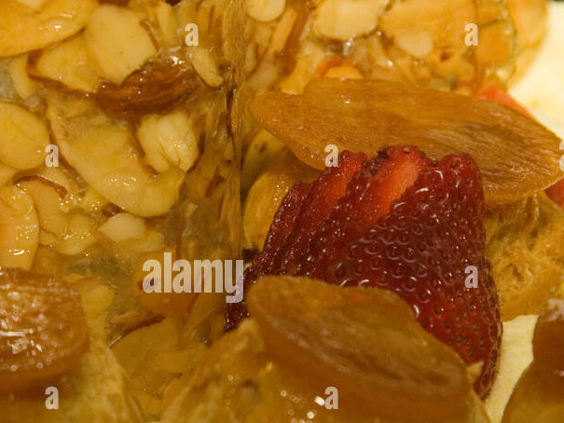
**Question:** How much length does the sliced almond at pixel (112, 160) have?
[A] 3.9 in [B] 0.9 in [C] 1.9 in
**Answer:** B

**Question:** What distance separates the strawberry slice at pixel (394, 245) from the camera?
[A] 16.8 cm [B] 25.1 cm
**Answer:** B

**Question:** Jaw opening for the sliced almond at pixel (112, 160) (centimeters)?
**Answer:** 0.9 cm

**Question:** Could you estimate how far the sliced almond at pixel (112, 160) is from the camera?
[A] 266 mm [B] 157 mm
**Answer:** A

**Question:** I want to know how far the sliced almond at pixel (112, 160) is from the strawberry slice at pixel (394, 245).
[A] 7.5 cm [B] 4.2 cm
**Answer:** B

